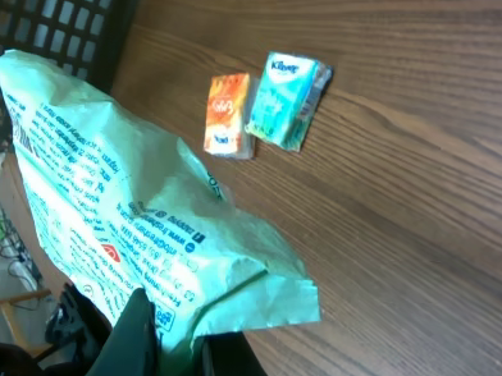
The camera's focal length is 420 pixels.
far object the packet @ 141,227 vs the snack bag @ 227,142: the snack bag
